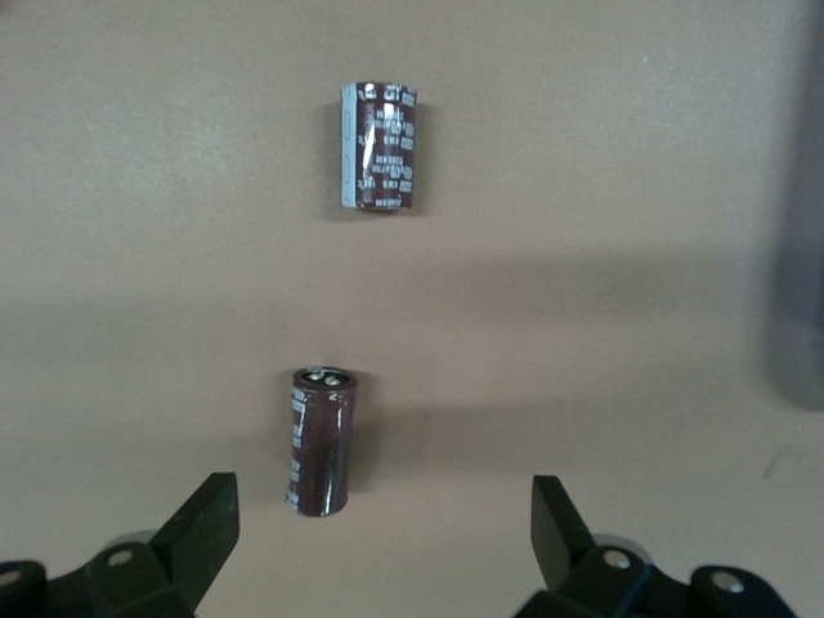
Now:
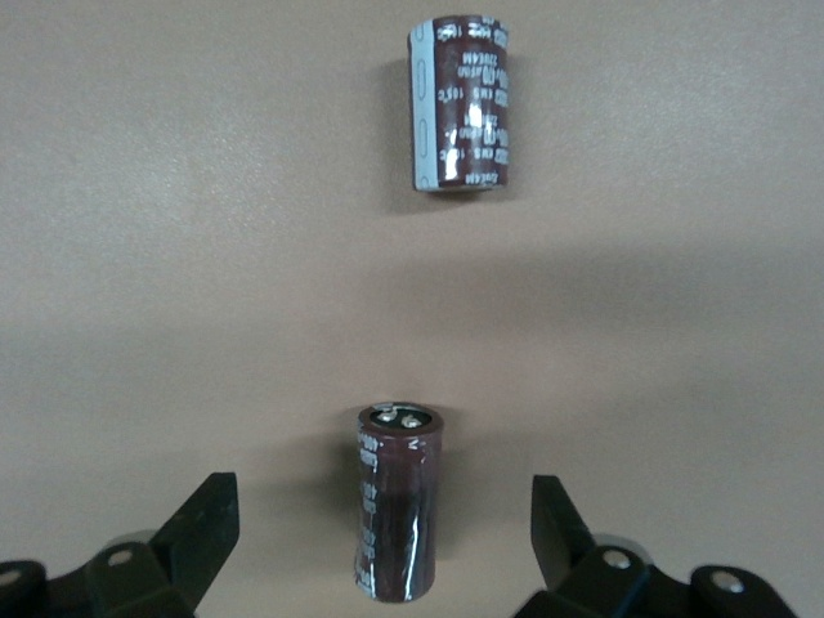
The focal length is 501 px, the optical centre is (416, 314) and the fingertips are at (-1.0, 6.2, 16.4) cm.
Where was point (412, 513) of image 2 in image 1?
[330, 449]
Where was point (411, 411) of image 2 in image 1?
[334, 373]
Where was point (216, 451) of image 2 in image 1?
[183, 397]
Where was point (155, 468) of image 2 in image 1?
[132, 408]
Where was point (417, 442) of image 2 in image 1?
[336, 395]
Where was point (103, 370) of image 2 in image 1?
[95, 328]
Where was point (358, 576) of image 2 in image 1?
[287, 496]
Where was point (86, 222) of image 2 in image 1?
[87, 211]
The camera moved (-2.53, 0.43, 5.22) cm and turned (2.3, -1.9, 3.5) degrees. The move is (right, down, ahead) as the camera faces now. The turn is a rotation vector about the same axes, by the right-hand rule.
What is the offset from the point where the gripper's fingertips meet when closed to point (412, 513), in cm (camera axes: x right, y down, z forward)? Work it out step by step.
Same point in image 1: (330, 449)
Lens distortion: small
Without the rotation = (330, 449) rotated by (-2.3, 1.9, -3.5) degrees = (355, 475)
Disparity in x = 355 - 412 = -57 px
Pixels from centre = 355 - 416 = -61 px
Depth = (focal length * move right - pixels from centre * move ahead) / disparity = (501 * (-2.53) - (-61) * 5.22) / (-57) = (-1267.53 - (-318.42)) / (-57) = -949.11 / (-57) = 16.7 cm
Right of the camera = (x - centre x) * depth / focal length = (412 - 416) * 16.7 / 501 = -0.1 cm
Down from the camera = (y - centre y) * depth / focal length = (513 - 314) * 16.7 / 501 = 6.6 cm
From the fingertips = (right, down, depth) - fingertips = (-0.1, 6.6, 16.7) - (-1.0, 6.2, 16.4) = (0.9, 0.4, 0.3) cm
If I closed now, would that point be between the fingertips? yes
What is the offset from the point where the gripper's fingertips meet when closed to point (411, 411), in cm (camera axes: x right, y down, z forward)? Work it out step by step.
Same point in image 1: (334, 373)
Lens distortion: small
Without the rotation = (334, 373) rotated by (-2.3, 1.9, -3.5) degrees = (355, 398)
Disparity in x = 355 - 411 = -56 px
Pixels from centre = 355 - 416 = -61 px
Depth = (focal length * move right - pixels from centre * move ahead) / disparity = (501 * (-2.53) - (-61) * 5.22) / (-56) = (-1267.53 - (-318.42)) / (-56) = -949.11 / (-56) = 16.9 cm
Right of the camera = (x - centre x) * depth / focal length = (411 - 416) * 16.9 / 501 = -0.2 cm
Down from the camera = (y - centre y) * depth / focal length = (411 - 314) * 16.9 / 501 = 3.3 cm
From the fingertips = (right, down, depth) - fingertips = (-0.2, 3.3, 16.9) - (-1.0, 6.2, 16.4) = (0.8, -2.9, 0.5) cm
If I closed now, would that point be between the fingertips? no
